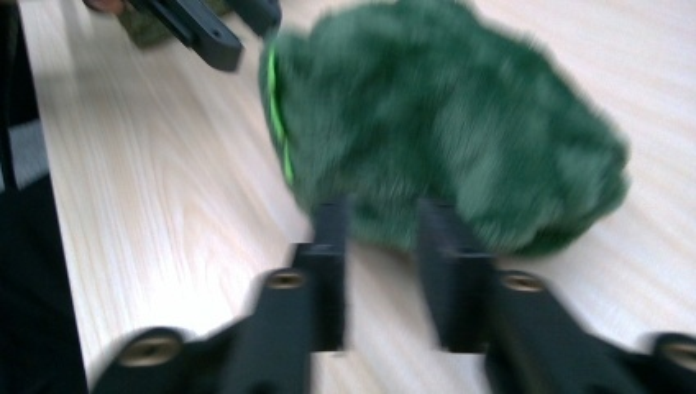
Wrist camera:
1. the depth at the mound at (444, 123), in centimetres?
I'd estimate 13.5 centimetres.
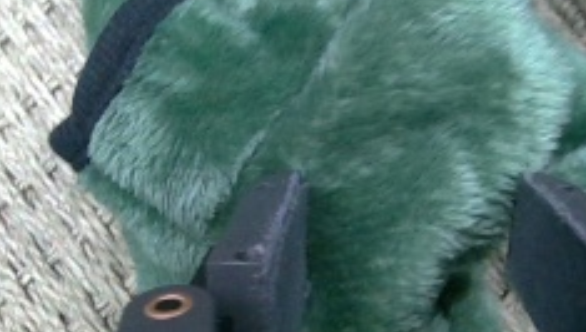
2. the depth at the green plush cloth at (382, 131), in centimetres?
I'd estimate 10.7 centimetres.
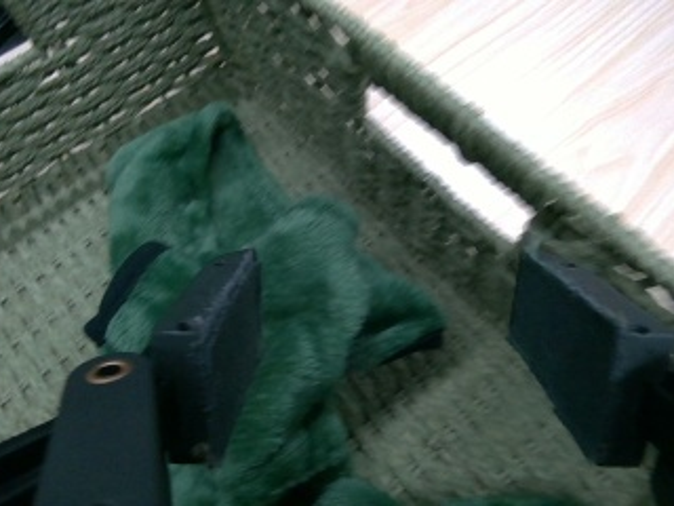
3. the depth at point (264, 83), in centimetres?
I'd estimate 26.9 centimetres.
